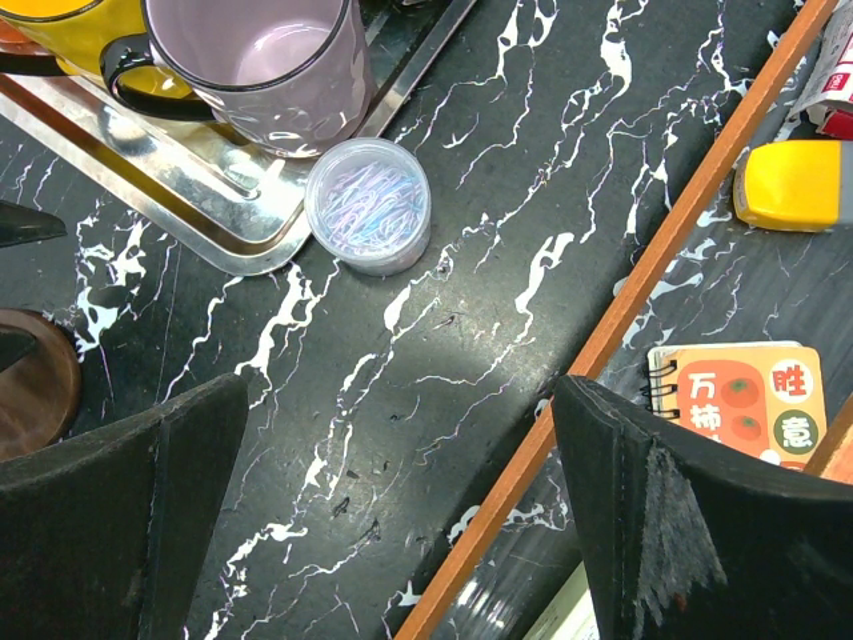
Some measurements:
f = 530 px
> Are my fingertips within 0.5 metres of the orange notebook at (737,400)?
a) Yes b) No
a)
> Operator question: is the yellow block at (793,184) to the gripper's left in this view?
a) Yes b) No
b)
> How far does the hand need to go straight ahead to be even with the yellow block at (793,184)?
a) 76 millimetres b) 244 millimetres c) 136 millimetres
c)
